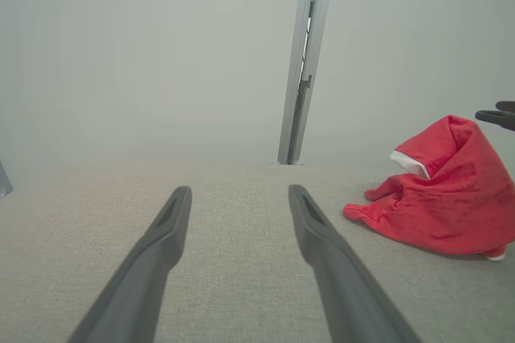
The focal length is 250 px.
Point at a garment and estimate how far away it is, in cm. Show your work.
Location: (442, 199)
Edge pixels: (412, 245), (495, 150)
Apparent span = sqrt((495 - 412)**2 + (245 - 150)**2) = 126 px
Real span ~ 13.4 cm
Distance from the camera = focal length * real span / apparent span = 250 * 13.4 / 126 = 26.6 cm
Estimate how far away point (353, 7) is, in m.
0.578
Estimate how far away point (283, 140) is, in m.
0.749
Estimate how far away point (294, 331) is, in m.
0.195
